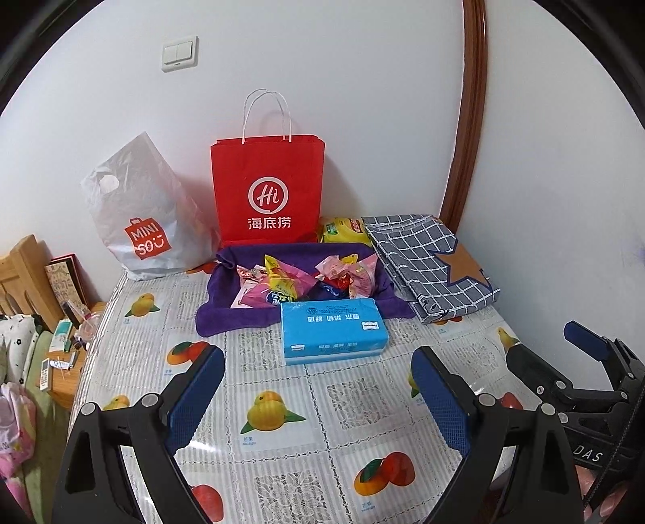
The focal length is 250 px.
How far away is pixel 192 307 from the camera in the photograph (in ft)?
1.425

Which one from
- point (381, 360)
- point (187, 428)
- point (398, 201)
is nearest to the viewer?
point (187, 428)

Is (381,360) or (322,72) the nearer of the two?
(381,360)

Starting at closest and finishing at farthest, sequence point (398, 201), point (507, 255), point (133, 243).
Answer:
point (133, 243) < point (507, 255) < point (398, 201)

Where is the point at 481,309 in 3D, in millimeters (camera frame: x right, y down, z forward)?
(380, 69, 486)

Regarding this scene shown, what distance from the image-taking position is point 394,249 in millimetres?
535

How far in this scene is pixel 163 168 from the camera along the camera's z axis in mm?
375

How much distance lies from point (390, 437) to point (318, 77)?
2.341 feet

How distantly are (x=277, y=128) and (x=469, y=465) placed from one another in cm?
63.2

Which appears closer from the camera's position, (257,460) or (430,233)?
(257,460)

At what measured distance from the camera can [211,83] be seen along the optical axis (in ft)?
1.284

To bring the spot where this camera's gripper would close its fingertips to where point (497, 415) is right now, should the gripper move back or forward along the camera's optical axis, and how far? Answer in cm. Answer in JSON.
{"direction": "back", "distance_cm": 7.3}

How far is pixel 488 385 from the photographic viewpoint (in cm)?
32.8

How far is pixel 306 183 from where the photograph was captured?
19.06 inches

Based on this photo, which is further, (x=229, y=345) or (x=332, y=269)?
(x=332, y=269)

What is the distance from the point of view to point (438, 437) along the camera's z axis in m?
0.268

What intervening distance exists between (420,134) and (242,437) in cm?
79.5

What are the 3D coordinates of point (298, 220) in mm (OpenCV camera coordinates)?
(-43, -132, 536)

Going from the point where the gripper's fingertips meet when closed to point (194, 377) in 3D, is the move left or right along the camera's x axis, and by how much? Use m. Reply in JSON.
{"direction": "left", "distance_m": 0.047}

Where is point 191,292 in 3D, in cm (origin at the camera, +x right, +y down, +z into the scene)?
(-26.1, 2.5, 46.5)

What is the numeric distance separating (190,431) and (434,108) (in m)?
0.811

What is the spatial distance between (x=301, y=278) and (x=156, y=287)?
1.069ft

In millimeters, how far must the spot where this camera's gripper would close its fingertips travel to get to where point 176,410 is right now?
81

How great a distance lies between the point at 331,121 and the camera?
52.0 centimetres

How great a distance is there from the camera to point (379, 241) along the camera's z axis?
55.3 centimetres

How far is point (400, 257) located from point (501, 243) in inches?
13.66

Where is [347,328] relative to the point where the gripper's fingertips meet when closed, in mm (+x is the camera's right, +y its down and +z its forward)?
(43, 35, 221)
